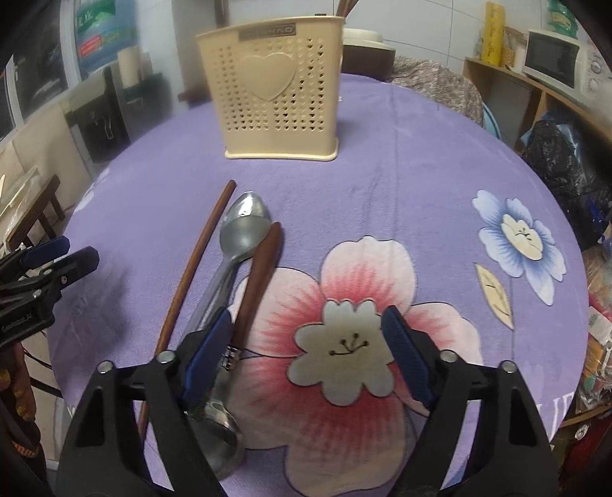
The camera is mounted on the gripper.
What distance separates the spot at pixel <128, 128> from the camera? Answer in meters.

0.645 meters

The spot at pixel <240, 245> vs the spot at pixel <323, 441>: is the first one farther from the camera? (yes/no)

yes

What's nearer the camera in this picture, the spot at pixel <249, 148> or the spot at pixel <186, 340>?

the spot at pixel <186, 340>

